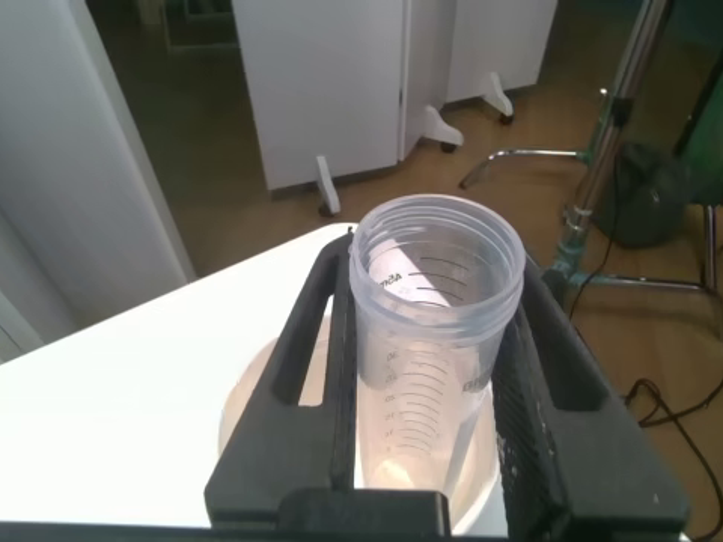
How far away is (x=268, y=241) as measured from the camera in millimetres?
1367

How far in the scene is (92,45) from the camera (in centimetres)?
67.5

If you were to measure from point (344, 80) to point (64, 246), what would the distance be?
742 mm

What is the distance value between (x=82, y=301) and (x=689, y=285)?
1.363 m

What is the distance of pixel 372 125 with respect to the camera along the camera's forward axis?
136.0 cm

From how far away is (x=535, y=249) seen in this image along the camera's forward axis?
1.300 metres

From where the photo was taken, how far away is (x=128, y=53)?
2.160 m

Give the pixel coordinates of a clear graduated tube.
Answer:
(427,325)

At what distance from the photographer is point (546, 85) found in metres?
1.893

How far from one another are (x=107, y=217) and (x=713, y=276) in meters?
1.355

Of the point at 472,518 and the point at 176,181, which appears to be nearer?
the point at 472,518

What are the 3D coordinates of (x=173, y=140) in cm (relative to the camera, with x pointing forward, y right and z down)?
(171.8, -64.8, -45.1)

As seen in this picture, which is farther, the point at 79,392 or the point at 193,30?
the point at 193,30

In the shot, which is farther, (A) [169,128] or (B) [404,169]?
(A) [169,128]

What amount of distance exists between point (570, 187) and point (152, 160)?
1343 millimetres

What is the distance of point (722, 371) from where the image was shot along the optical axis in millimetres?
1038

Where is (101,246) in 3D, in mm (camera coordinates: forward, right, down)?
(954, -498, -47)

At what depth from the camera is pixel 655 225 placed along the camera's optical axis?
1.207 metres
